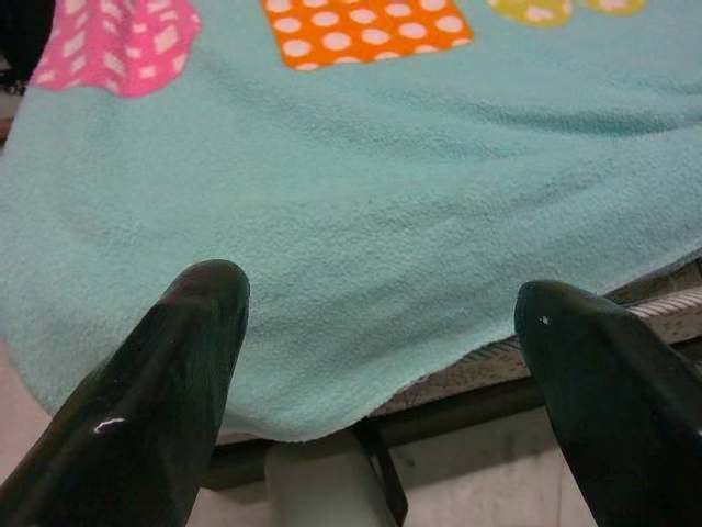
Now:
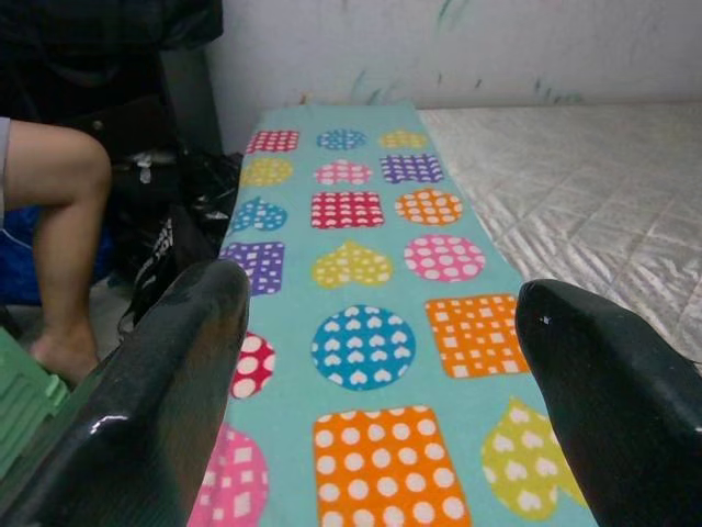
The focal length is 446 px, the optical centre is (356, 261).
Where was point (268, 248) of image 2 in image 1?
out of view
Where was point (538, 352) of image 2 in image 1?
on the gripper
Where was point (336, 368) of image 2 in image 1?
out of view
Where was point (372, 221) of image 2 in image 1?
out of view
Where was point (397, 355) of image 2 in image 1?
out of view
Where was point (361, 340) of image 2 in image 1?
out of view
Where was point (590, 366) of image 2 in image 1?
on the gripper
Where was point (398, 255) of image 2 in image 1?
out of view
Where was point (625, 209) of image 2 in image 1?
out of view
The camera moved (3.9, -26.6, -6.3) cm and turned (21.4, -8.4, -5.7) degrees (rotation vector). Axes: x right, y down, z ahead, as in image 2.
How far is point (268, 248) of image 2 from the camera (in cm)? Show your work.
In image 1: out of view, so can't triangulate
Estimated depth ≈ 75.0 cm
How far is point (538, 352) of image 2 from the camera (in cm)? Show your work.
In image 1: it moves with the camera, so can't triangulate
Estimated depth ≈ 9.3 cm
